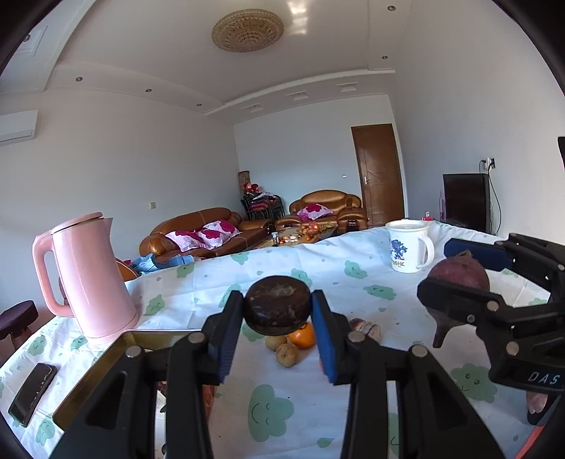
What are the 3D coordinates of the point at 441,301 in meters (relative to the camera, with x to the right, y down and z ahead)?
(0.088, 0.032, 0.087)

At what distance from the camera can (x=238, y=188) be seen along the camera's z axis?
465.0cm

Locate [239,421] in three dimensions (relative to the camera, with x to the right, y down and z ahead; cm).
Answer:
(-3.4, 16.8, 14.8)

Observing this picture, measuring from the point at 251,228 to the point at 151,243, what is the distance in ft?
5.565

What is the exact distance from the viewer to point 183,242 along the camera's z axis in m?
2.328

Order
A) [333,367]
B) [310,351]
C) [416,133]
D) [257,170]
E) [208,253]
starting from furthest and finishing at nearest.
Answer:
[257,170], [416,133], [208,253], [310,351], [333,367]

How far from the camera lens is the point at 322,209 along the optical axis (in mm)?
3545

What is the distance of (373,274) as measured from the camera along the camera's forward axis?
0.412 m

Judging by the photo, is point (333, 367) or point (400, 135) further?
point (400, 135)

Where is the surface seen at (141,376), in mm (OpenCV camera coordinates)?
(-46, 46, 52)

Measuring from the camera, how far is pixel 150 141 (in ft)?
8.233

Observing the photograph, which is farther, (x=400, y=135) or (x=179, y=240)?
(x=400, y=135)

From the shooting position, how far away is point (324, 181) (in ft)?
13.779

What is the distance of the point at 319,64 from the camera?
247.7cm

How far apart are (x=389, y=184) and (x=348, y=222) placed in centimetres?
155.1

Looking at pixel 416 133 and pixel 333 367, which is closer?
pixel 333 367

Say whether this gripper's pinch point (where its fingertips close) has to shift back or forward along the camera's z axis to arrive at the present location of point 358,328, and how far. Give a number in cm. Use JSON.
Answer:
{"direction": "forward", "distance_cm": 8.5}

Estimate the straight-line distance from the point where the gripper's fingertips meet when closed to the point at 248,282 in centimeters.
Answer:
32.0

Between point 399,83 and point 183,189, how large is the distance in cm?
404.2

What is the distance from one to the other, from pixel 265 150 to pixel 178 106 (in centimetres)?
212.1

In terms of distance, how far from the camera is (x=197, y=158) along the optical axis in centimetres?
346.8

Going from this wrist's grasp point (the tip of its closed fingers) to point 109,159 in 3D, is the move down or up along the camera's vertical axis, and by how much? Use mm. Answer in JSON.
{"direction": "up", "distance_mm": 1044}

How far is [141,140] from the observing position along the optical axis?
2.361 metres

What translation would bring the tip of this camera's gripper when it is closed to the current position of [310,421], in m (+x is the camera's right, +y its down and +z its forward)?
(0.030, 0.124, 0.009)

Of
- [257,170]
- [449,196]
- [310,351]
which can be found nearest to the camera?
[310,351]

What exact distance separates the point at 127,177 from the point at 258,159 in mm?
2953

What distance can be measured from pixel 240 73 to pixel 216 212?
233.3cm
